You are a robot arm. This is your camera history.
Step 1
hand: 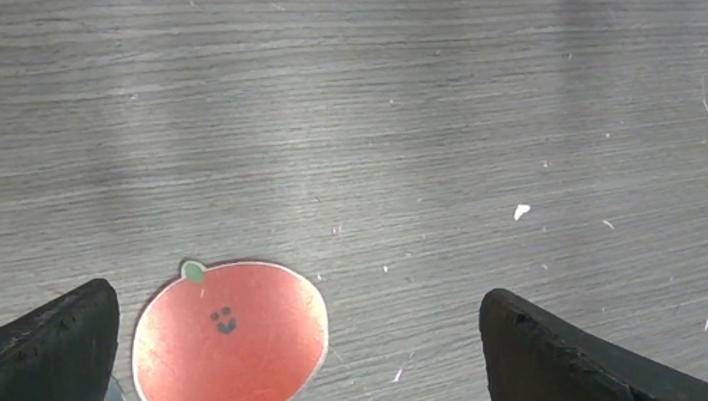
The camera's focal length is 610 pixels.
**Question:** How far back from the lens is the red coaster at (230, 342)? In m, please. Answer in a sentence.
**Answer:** The scene depth at the red coaster at (230, 342) is 0.262 m.

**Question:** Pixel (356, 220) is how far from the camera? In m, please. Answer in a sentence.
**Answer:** The distance from the camera to pixel (356, 220) is 0.281 m.

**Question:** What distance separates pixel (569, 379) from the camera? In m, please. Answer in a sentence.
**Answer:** From the viewpoint of this photo, pixel (569, 379) is 0.100 m away.

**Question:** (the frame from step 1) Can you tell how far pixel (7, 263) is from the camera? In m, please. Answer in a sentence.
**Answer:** The z-distance from the camera to pixel (7, 263) is 0.217 m.

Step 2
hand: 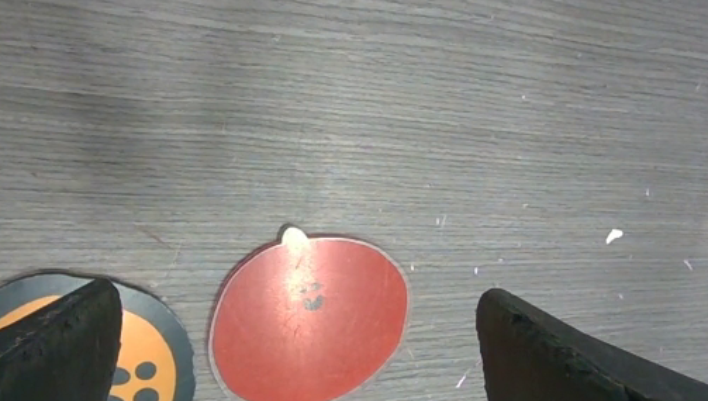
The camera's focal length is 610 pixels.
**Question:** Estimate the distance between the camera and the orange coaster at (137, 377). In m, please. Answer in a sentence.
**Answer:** The distance from the camera to the orange coaster at (137, 377) is 0.218 m.

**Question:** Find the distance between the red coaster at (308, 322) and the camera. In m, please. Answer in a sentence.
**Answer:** Relative to the camera, the red coaster at (308, 322) sits at a depth of 0.246 m.

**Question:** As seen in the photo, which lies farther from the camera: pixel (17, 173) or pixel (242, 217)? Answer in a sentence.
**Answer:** From the camera's viewpoint, the farther of pixel (17, 173) and pixel (242, 217) is pixel (242, 217).

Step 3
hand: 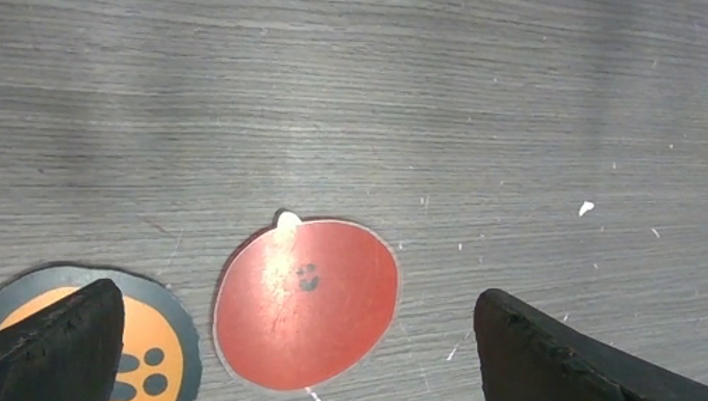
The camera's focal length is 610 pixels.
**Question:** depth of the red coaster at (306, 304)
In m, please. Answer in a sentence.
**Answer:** In this image, the depth of the red coaster at (306, 304) is roughly 0.259 m.

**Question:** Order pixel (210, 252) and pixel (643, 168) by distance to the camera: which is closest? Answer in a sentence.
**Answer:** Out of pixel (210, 252) and pixel (643, 168), closest to the camera is pixel (210, 252).

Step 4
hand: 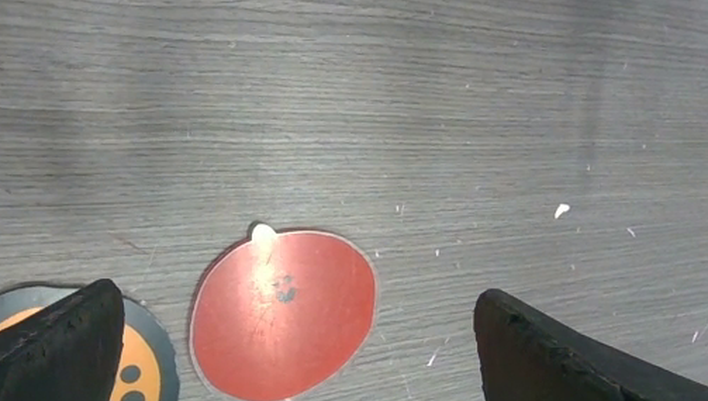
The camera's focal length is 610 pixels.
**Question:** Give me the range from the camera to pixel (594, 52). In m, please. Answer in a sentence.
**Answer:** The z-distance from the camera to pixel (594, 52) is 0.319 m.

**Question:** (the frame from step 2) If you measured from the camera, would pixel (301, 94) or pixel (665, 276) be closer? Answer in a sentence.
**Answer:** Looking at pixel (301, 94) and pixel (665, 276), the camera sits closer to pixel (301, 94).

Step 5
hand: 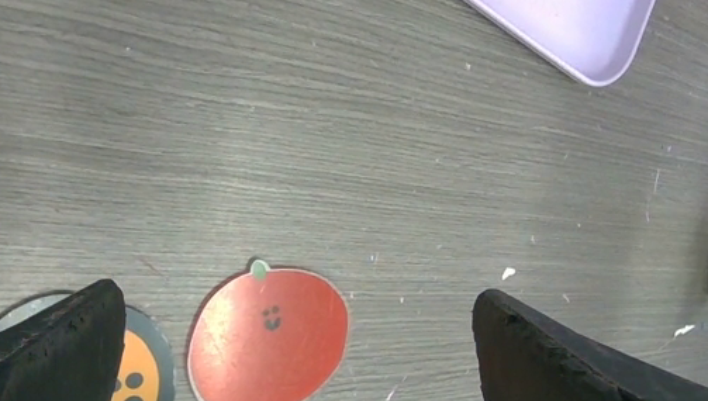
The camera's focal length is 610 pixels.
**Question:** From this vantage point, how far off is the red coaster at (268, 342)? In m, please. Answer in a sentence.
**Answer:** The red coaster at (268, 342) lies at roughly 0.293 m from the camera.

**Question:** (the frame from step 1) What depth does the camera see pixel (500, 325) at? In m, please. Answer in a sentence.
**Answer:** The camera sees pixel (500, 325) at a depth of 0.134 m.

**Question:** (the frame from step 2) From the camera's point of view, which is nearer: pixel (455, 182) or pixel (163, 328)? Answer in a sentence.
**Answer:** Of pixel (455, 182) and pixel (163, 328), nearest the camera position is pixel (163, 328).

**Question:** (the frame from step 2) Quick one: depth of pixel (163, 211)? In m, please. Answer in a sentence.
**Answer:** Pixel (163, 211) sits 0.209 m from the camera.

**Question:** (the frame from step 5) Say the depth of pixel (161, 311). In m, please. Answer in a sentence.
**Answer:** From the lens, pixel (161, 311) is about 0.261 m away.

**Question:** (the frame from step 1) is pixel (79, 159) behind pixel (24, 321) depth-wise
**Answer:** Yes

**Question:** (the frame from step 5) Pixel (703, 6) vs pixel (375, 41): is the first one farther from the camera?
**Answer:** Yes

